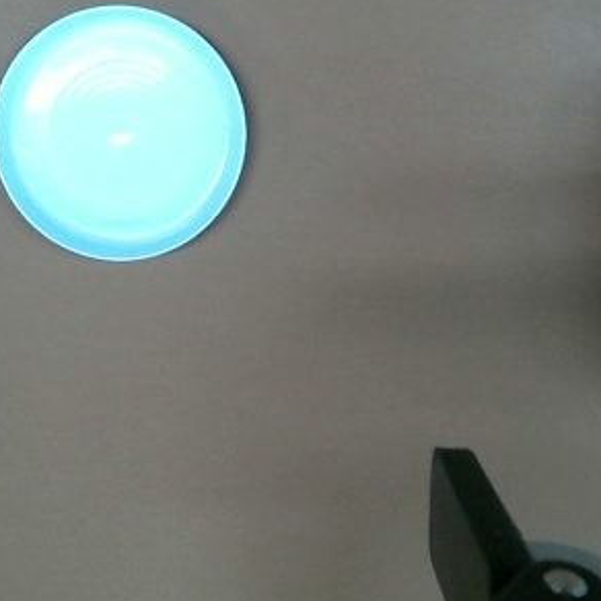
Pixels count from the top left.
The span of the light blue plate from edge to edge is 19 cm.
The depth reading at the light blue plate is 59 cm.
